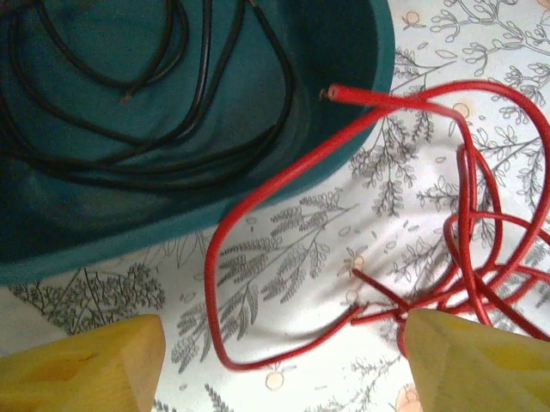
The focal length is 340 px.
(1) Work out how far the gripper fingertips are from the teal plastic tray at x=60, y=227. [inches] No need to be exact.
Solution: About 4 in.
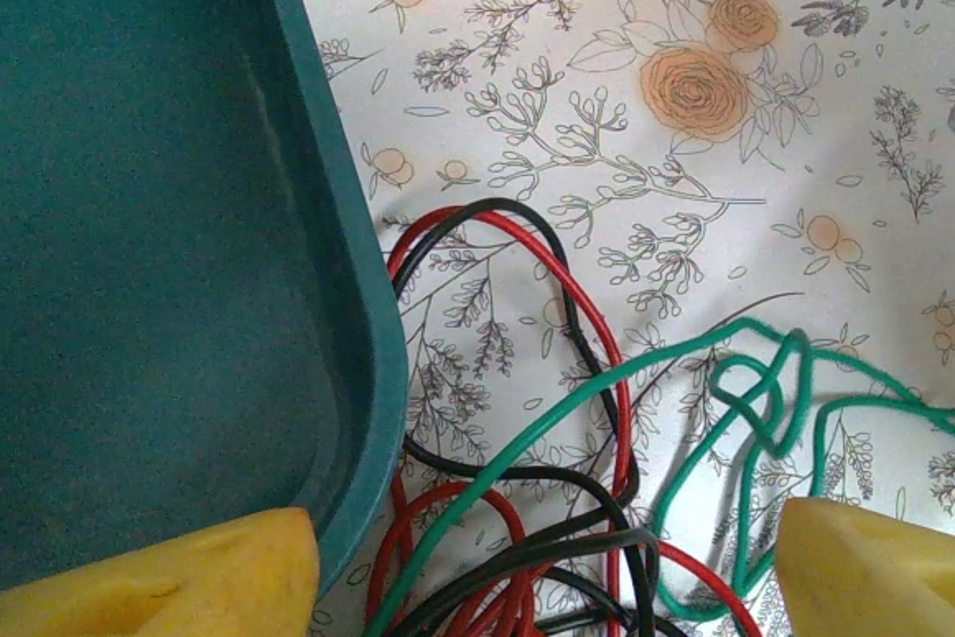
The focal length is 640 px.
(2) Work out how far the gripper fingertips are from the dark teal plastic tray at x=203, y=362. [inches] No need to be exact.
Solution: About 4 in.
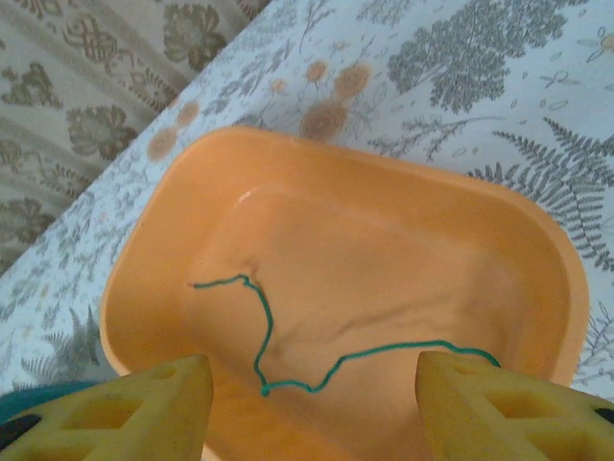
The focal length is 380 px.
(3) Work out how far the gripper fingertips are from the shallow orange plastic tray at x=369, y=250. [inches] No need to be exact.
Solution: About 6 in.
